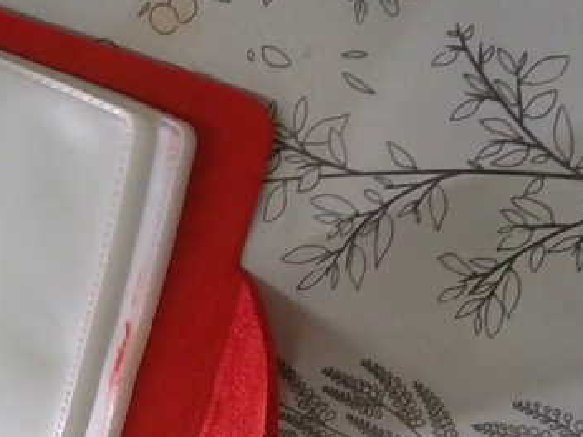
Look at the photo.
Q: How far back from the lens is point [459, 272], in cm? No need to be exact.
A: 10 centimeters
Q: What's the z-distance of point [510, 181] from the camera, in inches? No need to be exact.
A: 4 inches
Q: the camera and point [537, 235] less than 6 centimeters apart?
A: nope
